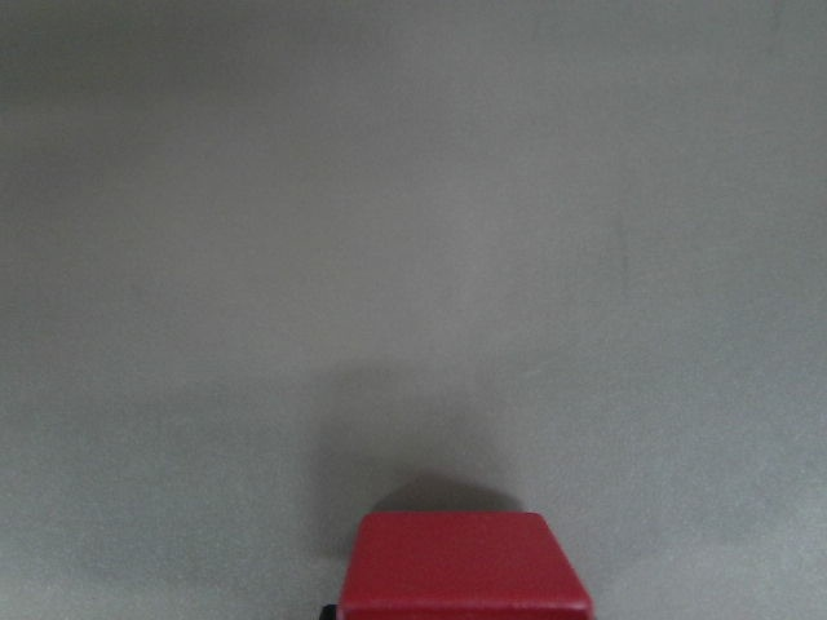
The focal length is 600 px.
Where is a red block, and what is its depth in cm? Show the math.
Position in the image: (420, 565)
Opposite edges: (349, 565), (570, 565)
Span in pixels = 570 - 349 = 221 px
Physical span ≈ 4.6 cm
Distance = focal length * physical span / span in pixels = 600 * 4.6 / 221 = 12.5 cm
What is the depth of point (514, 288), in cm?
17.0
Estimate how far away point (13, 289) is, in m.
0.17
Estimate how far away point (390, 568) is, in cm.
12.5
